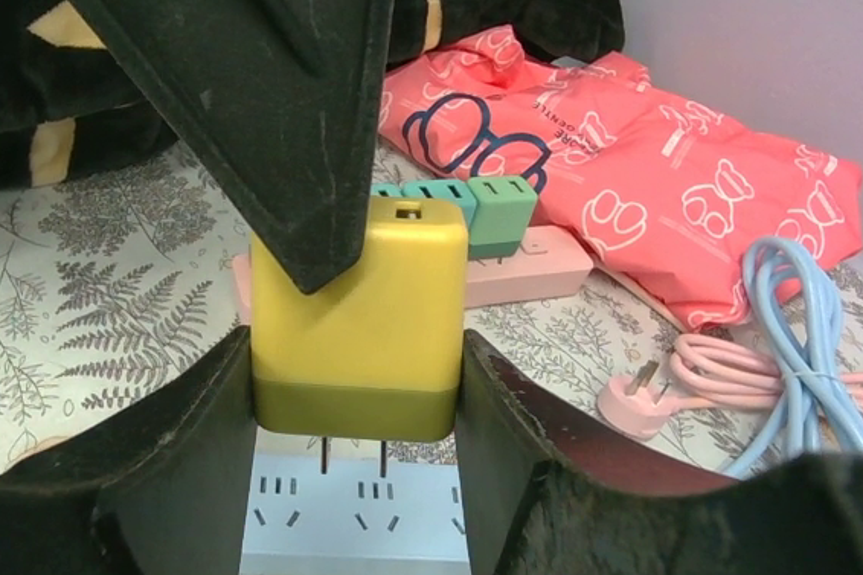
If I want a cropped picture showing the pink power strip at (548, 267) without the blue power strip at (345, 523), should I cut from the right or left side?
left
If I drag the yellow plug straight toward the pink power strip at (548, 267), which way does it move in the image, left or right?
right
